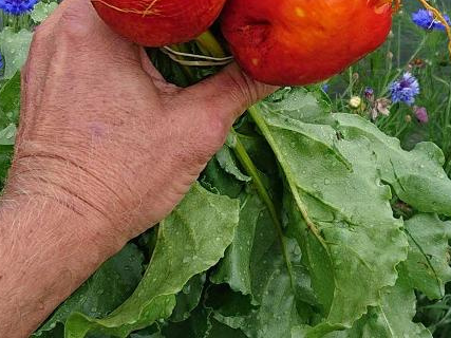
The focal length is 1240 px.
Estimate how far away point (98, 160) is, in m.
0.55
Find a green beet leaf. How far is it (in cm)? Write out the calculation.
Location: (333, 205)
Endpoints: (293, 91), (369, 304)
Apparent size = sqrt((369 - 293)^2 + (304 - 91)^2) = 226 px
Actual size ≈ 12.0 cm
Distance = focal length * actual size / apparent size = 1240 * 12.0 / 226 = 65.8 cm
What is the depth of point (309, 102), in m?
0.72
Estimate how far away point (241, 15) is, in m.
0.56
